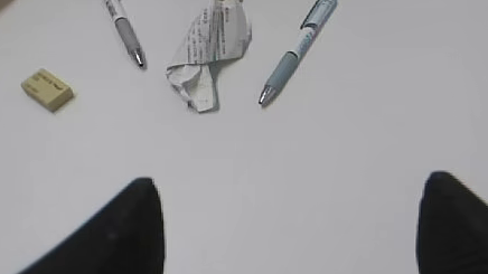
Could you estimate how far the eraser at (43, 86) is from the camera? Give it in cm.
41 cm.
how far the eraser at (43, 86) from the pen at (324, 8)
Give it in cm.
23 cm.
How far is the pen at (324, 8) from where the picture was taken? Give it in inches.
19 in.
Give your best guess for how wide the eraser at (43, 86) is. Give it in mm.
22 mm.
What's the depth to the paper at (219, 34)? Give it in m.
0.43 m.
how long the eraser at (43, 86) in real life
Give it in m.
0.03 m.
